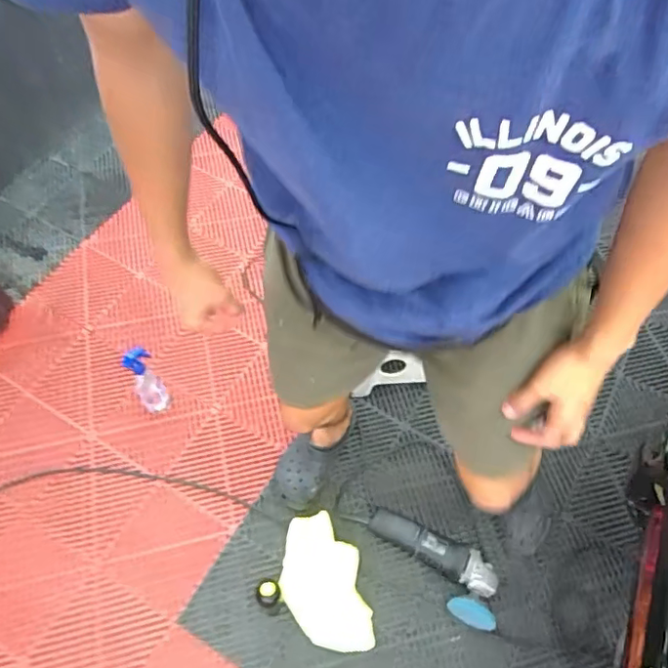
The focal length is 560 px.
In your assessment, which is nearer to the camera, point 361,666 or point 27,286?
point 361,666

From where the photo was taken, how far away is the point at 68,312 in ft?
4.48

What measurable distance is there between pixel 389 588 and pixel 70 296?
3.304 ft

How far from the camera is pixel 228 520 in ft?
3.81

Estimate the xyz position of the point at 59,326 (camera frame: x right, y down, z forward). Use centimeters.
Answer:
(-66.1, -1.8, 134.5)

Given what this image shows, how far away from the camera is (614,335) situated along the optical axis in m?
0.52

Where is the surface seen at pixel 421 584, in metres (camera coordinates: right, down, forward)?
(0.175, 0.501, 1.120)

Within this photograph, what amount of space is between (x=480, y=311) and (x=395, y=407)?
0.81 meters

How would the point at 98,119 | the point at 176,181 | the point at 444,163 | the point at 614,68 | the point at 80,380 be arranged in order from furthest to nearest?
the point at 98,119, the point at 80,380, the point at 176,181, the point at 444,163, the point at 614,68

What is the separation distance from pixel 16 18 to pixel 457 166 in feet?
5.51

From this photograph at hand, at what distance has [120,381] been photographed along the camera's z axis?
131.0cm

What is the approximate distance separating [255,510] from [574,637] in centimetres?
66.5

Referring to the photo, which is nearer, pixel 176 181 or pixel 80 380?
pixel 176 181

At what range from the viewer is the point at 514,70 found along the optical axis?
0.774 feet

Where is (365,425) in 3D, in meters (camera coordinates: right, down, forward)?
(0.072, 0.207, 1.272)

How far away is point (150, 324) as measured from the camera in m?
1.39

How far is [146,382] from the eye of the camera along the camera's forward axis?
1183 millimetres

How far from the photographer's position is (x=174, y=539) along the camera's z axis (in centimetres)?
114.2

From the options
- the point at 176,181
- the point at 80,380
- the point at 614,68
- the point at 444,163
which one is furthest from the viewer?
the point at 80,380

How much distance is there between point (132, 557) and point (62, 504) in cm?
18.9

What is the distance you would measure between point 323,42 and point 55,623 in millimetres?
1177

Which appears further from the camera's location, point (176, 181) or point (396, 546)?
point (396, 546)

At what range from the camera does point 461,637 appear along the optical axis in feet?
3.51
